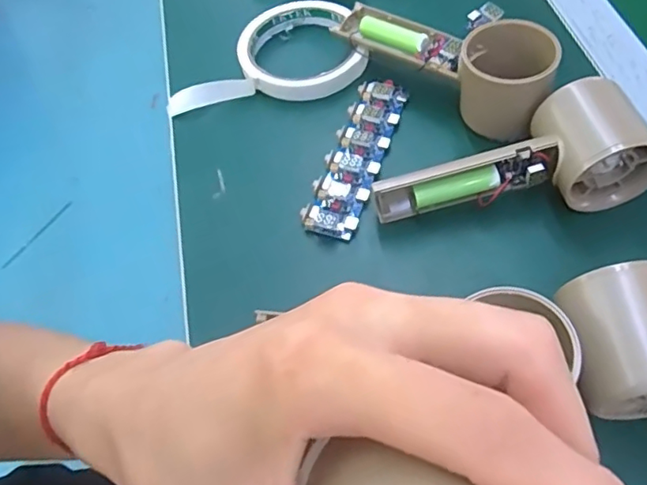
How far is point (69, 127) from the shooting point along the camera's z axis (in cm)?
136.4

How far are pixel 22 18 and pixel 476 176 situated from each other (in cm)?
153.1

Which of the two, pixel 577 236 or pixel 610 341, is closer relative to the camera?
pixel 610 341

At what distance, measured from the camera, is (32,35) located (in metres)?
1.448

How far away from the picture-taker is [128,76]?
133.2 cm

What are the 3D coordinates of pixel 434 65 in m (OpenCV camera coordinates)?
(0.073, -0.115, 0.358)

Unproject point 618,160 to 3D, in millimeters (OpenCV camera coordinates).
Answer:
(166, -46, 308)

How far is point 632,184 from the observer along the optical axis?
317 millimetres

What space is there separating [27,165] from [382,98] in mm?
1208

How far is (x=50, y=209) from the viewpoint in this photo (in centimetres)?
129.8

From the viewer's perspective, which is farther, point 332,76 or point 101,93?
point 101,93

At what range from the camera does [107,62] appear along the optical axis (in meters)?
1.369

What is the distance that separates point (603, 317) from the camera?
247mm

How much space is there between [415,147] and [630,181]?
0.132 metres

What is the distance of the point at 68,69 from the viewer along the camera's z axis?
139.4 centimetres

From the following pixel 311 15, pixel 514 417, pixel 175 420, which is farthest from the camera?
pixel 311 15

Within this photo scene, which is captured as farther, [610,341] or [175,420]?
[610,341]

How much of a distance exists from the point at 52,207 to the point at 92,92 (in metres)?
0.292

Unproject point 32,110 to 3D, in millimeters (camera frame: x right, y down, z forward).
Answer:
(-690, -319, 1378)

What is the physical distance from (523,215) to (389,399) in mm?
248

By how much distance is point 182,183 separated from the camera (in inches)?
16.31

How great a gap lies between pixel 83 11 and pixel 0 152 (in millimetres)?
405

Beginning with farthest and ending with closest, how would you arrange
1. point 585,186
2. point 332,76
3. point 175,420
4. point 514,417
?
point 332,76, point 585,186, point 175,420, point 514,417
